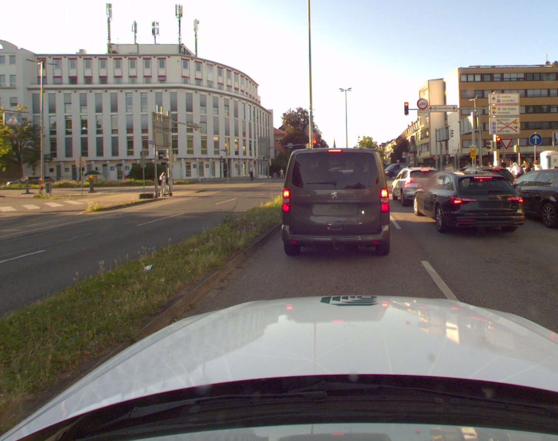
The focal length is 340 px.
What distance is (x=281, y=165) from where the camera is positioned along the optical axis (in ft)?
258

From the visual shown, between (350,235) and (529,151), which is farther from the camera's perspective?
(529,151)

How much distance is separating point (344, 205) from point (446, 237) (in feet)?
9.88

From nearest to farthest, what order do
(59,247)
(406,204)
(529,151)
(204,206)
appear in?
1. (59,247)
2. (406,204)
3. (204,206)
4. (529,151)

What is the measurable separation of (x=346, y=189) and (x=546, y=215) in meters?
6.13

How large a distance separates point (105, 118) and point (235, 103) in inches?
833

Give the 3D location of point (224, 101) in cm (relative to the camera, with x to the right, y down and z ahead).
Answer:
(-974, -2174, 6411)

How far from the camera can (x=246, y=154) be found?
70.4 m

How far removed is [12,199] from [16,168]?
33864 millimetres

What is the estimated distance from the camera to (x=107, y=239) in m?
9.22

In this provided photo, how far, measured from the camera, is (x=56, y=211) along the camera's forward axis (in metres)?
19.8

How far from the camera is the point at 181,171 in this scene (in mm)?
61054

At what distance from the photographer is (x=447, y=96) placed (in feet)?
186

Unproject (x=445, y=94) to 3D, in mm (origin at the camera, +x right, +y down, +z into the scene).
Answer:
(31676, -23312, 58457)

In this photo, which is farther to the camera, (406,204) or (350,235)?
(406,204)

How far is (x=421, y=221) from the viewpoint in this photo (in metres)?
9.34

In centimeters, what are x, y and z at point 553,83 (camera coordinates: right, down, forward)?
(4680, -2247, 4862)

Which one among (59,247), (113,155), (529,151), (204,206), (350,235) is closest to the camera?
(350,235)

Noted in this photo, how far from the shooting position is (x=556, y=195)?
7166 millimetres

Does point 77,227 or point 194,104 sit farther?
point 194,104

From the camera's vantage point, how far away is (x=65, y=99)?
61.4 m

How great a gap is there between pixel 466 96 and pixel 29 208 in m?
63.2

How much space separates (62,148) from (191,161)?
780 inches
